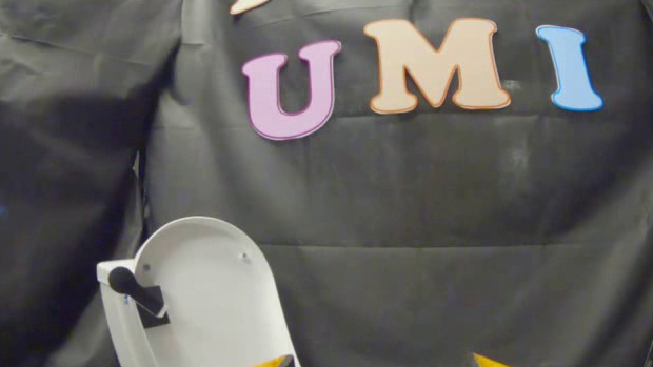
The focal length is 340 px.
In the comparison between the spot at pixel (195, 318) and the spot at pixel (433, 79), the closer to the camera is the spot at pixel (195, 318).
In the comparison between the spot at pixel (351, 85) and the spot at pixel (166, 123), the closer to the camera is the spot at pixel (351, 85).
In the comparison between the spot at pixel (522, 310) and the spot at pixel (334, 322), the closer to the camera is the spot at pixel (522, 310).
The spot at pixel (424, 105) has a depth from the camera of 30 inches.
